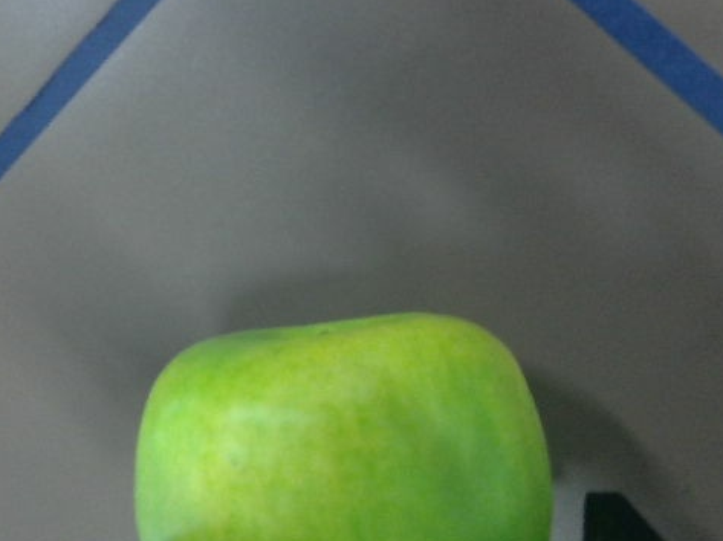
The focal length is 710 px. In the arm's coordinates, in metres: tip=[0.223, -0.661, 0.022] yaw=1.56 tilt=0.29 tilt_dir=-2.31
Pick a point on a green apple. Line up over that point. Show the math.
Green apple: at (340, 469)
Going straight down, the gripper lands at: (363, 512)
Gap right in the image ≈ 0.003 m
Gap up in the image ≈ 0.018 m
Image right, in the arm's axes = (cos(yaw), sin(yaw)) = (cos(1.56), sin(1.56)) = (0.011, 1.000)
Image up, in the arm's axes = (-sin(yaw), cos(yaw)) = (-1.000, 0.011)
Move = gap right × image right + gap up × image up = 0.003 × (0.011, 1.000) + 0.018 × (-1.000, 0.011) = (-0.018, 0.003) m
Goal = tip + move = (0.223, -0.661) + (-0.018, 0.003) = (0.205, -0.658) m
Length of the move = √((-0.018)² + 0.003²) = 0.018 m
Lined up already (within 0.02 m)? 0.018 < 0.02, so yes
